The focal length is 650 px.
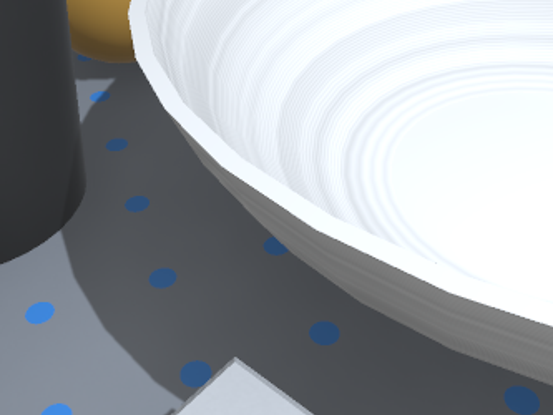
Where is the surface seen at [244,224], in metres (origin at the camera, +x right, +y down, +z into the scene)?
(-0.008, 0.005, 0.159)

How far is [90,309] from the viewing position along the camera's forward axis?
0.140 meters

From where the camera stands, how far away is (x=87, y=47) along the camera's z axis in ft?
0.652

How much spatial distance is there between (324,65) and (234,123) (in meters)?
0.052

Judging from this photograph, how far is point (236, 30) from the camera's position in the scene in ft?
0.528

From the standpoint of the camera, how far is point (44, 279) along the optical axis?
147 millimetres

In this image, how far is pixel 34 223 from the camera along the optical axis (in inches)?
5.90

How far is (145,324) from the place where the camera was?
136mm

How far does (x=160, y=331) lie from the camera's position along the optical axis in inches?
5.31

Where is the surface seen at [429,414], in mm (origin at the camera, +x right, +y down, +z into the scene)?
(28, 39, 119)

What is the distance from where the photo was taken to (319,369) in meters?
0.127
